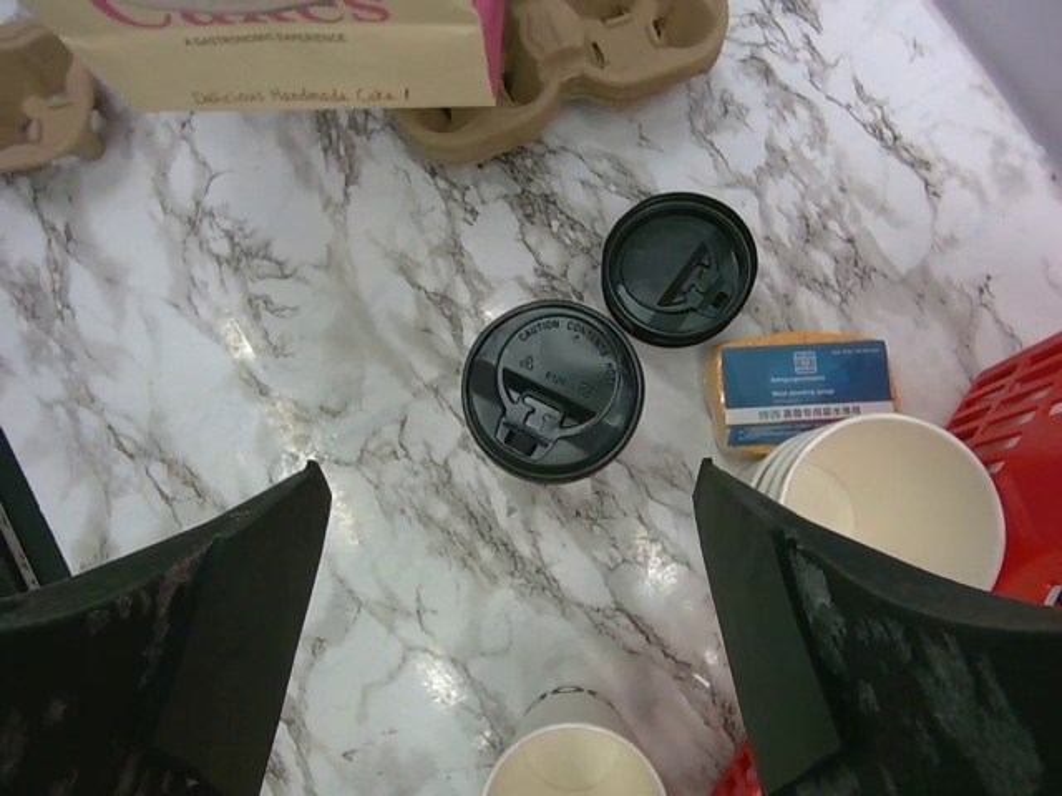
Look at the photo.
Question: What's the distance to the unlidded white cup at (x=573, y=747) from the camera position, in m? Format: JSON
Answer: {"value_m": 0.312}

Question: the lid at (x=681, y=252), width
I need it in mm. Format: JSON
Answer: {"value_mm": 91}

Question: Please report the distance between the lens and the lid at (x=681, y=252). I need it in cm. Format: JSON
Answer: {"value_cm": 40.5}

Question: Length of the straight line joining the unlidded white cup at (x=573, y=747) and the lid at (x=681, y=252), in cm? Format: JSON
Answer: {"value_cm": 28.5}

